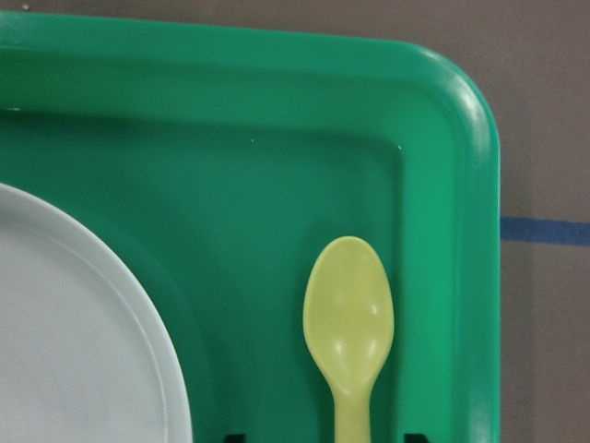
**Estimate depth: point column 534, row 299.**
19.1 cm

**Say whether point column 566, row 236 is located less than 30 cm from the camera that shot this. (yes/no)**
Yes

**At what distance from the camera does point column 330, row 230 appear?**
18.3 cm

